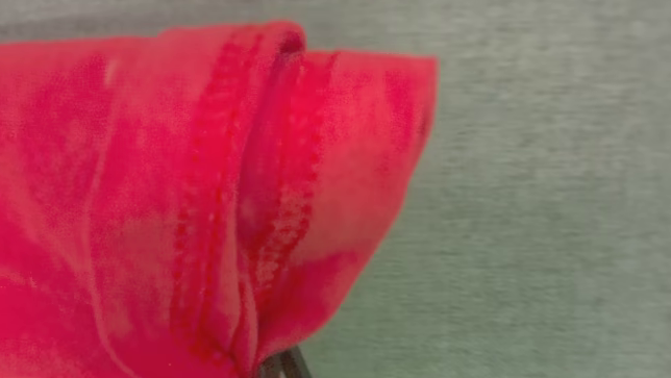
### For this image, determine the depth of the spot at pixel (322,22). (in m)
Around 0.133 m.

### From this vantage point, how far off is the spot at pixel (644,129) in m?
Around 0.141 m.

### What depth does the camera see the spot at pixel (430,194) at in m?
Around 0.135 m.

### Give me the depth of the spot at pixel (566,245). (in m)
Around 0.139 m.

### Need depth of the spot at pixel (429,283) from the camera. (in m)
Around 0.136 m.

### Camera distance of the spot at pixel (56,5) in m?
Around 0.126 m.

